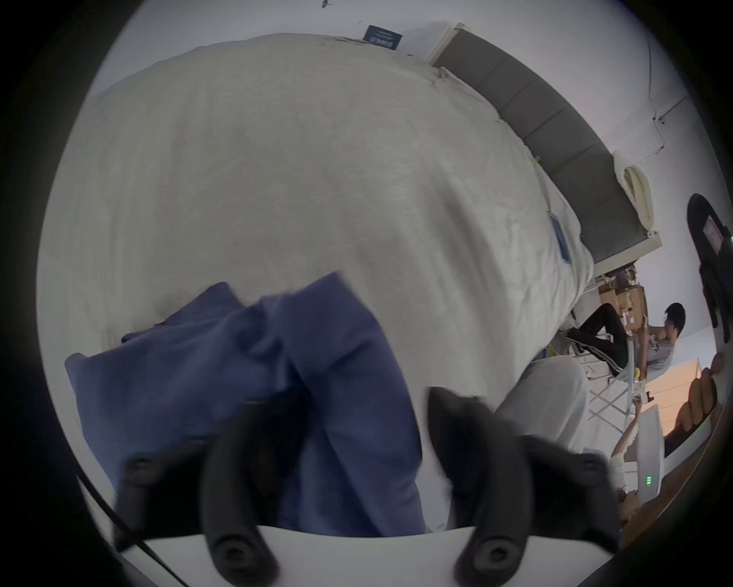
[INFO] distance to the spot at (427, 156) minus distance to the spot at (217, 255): 13.4 cm
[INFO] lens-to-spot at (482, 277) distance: 24.9 cm
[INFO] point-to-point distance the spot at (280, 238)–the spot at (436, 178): 22.7 cm
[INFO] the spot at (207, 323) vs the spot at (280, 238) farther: the spot at (280, 238)
